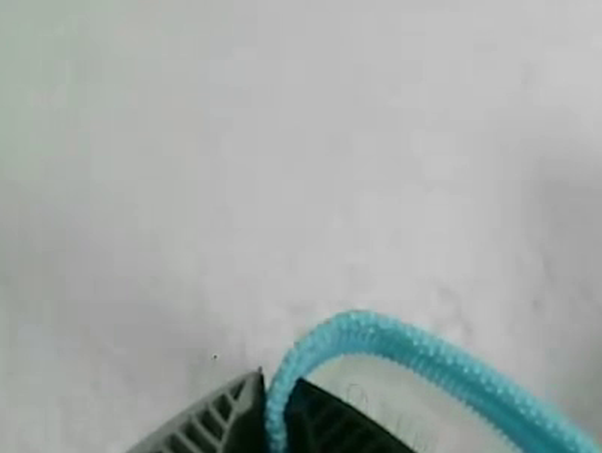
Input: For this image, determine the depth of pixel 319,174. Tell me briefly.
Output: The camera is 33.0 centimetres from pixel 319,174.
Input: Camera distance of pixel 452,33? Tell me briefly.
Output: It's about 35.0 centimetres away.
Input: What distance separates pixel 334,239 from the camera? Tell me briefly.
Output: 32.3 centimetres.
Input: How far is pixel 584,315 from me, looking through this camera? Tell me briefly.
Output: 31.7 centimetres from the camera.
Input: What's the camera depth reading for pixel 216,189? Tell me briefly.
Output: It's about 32.7 centimetres away.
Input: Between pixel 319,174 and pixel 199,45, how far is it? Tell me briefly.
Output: That's roughly 9.0 centimetres.
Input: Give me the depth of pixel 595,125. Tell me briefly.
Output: 34.0 centimetres or so.
